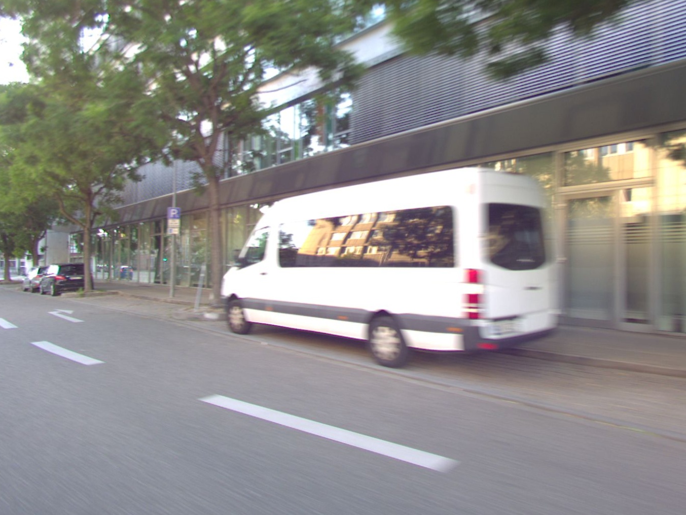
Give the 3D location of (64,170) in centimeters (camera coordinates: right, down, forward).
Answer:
(-659, -201, 1220)

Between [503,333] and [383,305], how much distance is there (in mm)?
1657

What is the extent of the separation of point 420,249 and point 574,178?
414 centimetres

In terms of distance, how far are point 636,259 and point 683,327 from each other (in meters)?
1.50

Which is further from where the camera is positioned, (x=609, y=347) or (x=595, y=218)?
(x=595, y=218)

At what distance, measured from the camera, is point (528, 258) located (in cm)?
625

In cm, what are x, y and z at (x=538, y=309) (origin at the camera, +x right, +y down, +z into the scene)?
(249, 64, 635)

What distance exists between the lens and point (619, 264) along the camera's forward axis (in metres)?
9.15

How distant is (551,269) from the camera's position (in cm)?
664

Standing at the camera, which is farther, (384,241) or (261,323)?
(261,323)

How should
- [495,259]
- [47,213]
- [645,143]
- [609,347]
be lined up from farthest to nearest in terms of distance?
1. [47,213]
2. [645,143]
3. [609,347]
4. [495,259]

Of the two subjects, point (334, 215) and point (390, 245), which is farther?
point (334, 215)

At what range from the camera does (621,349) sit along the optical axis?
752 cm

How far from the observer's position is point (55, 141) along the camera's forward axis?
987cm

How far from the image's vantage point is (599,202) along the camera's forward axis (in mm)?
9738

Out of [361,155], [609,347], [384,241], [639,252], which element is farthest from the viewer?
[361,155]

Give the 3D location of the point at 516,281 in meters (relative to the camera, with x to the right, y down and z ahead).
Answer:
(2.10, 0.28, 6.03)

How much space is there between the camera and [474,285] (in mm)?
5620

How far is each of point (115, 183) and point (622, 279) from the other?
77.9ft

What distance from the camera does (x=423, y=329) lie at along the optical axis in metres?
6.32

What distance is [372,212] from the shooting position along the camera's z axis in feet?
23.6

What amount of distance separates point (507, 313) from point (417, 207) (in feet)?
5.66

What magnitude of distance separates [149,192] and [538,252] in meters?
26.1
